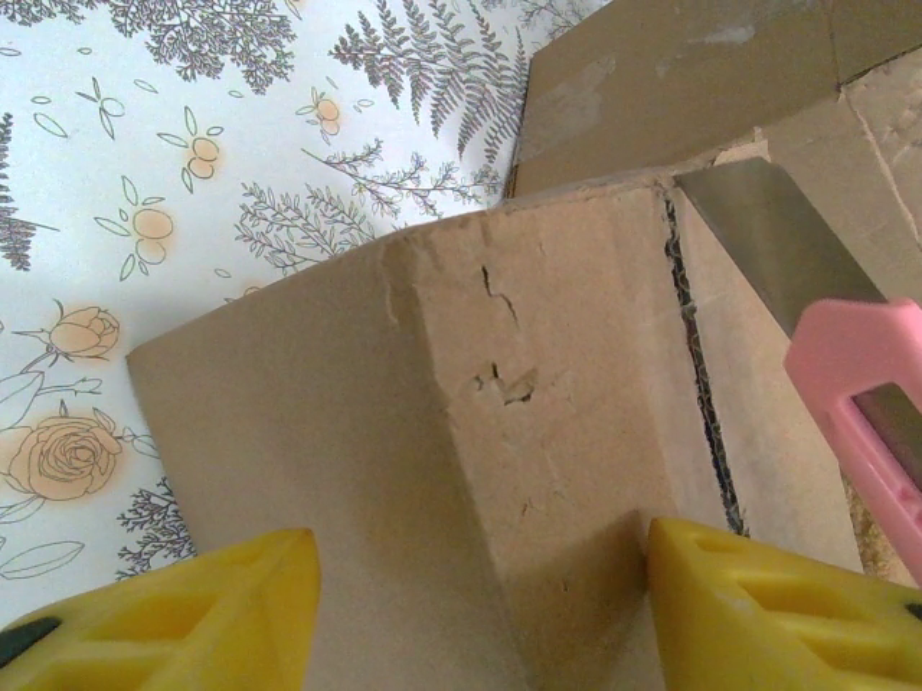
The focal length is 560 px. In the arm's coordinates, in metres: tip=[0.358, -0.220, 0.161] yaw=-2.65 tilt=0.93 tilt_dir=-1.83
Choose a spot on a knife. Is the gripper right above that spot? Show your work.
Knife: at (853, 363)
Where the gripper would land: (476, 551)
Gap right in the image: about 0.043 m
Gap up in the image: about 0.030 m
Image right, in the arm's axes = (cos(yaw), sin(yaw)) = (cos(-2.65), sin(-2.65)) = (-0.882, -0.472)
Image up, in the arm's axes = (-sin(yaw), cos(yaw)) = (0.472, -0.882)
Move = gap right * image right + gap up * image up = 0.043 * (-0.882, -0.472) + 0.030 * (0.472, -0.882) = (-0.024, -0.047) m
Goal = tip + move = (0.358, -0.220) + (-0.024, -0.047) = (0.334, -0.267) m
Length of the move = sqrt((-0.024)^2 + (-0.047)^2) = 0.053 m
Lined up (within 0.02 m)? 0.053 >= 0.02, so no
